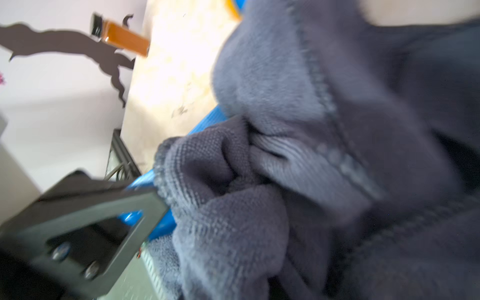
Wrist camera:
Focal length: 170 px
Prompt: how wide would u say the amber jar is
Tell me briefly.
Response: The amber jar is roughly 1.8 inches across.

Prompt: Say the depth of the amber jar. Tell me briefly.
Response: The camera is separated from the amber jar by 13.8 inches.

